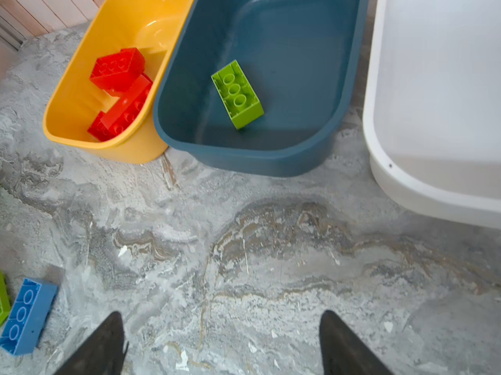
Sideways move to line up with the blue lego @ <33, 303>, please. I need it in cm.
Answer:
20.2 cm left
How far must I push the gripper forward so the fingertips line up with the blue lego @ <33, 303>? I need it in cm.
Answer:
12.6 cm
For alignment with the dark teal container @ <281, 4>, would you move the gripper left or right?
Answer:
Right
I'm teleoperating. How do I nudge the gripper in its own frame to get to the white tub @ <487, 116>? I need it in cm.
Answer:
19.8 cm right; 4.0 cm up; 13.3 cm forward
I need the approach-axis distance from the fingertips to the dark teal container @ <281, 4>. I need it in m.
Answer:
0.316 m
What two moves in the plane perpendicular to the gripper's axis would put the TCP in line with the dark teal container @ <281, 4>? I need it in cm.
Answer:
6.9 cm right; 12.6 cm up
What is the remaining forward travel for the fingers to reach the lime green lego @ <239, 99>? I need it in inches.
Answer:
8.2 in
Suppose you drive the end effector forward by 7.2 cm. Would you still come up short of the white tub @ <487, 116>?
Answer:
Yes
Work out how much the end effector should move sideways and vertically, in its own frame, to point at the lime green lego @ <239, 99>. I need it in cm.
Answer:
1.4 cm right; 3.8 cm up
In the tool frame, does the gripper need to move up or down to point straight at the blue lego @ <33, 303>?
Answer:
Down
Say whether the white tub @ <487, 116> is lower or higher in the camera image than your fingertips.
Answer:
Higher
